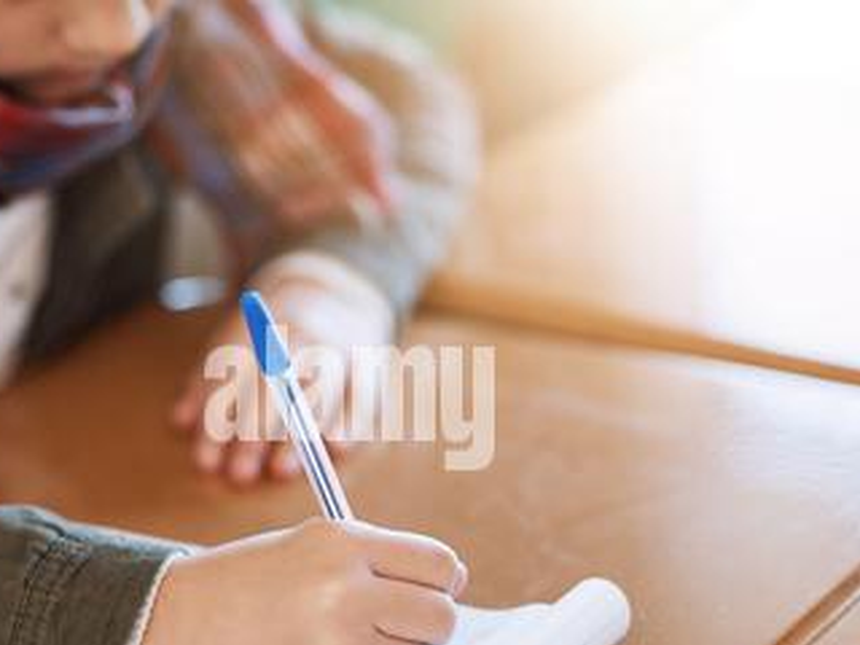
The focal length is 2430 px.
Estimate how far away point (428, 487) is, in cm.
94.6
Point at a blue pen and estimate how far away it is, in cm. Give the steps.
Location: (294, 407)
Endpoints: (248, 291), (339, 517)
Size in the image = √((339 - 248)² + (517 - 291)²) = 244 px
Real size ≈ 8.3 cm
Depth = focal length × real size / size in the image = 2430 × 8.3 / 244 = 82.7 cm
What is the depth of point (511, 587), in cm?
86.7
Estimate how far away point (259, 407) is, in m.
1.015
